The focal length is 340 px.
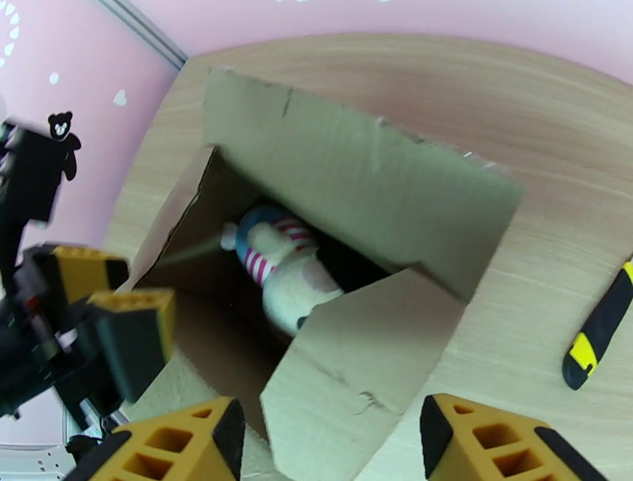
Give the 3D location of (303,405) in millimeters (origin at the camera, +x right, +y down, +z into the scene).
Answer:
(-12, 81, 157)

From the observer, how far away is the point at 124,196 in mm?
551

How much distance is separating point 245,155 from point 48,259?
15.7 centimetres

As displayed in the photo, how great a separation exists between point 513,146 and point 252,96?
0.939 feet

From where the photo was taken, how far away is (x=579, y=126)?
28.8 centimetres

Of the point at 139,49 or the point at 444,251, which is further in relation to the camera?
the point at 139,49

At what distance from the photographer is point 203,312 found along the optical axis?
0.286 m

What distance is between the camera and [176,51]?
0.595 m

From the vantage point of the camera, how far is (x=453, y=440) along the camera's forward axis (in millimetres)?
64

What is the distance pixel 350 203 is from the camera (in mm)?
180

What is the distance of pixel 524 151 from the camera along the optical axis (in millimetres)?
311

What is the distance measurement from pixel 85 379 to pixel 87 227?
1.955ft

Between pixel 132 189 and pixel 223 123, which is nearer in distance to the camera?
pixel 223 123

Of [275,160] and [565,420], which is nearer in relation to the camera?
[275,160]

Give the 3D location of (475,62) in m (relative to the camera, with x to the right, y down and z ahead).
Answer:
(0.200, -0.249, 0.358)

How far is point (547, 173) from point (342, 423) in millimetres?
325

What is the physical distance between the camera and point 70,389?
0.358ft

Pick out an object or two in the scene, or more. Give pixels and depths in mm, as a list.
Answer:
- knife [598,328]: 225 mm
- express box [356,173]: 170 mm
